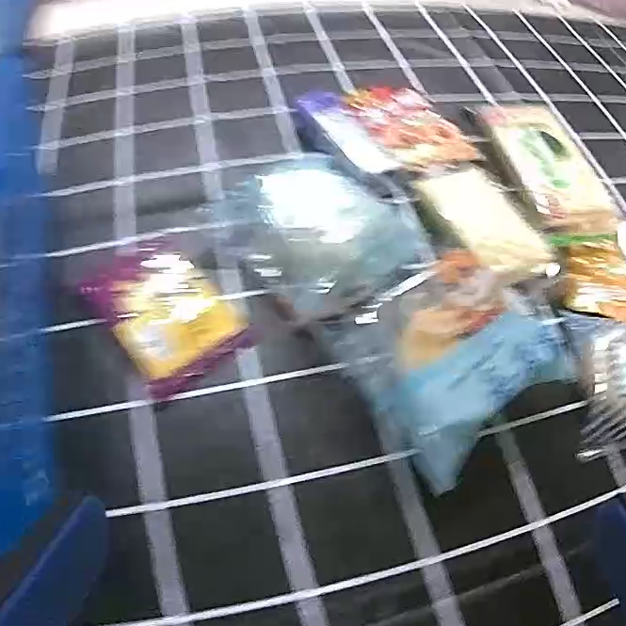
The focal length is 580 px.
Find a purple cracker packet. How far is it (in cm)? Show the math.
Position in the image: (163, 310)
Endpoints: (119, 342), (210, 281)
Apparent size = √((210 - 119)² + (342 - 281)²) = 110 px
Physical size ≈ 5.0 cm
Distance = focal length · physical size / apparent size = 580 · 5.0 / 110 = 26.4 cm
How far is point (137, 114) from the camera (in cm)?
33.5
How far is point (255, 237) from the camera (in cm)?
26.2
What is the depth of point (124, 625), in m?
0.18
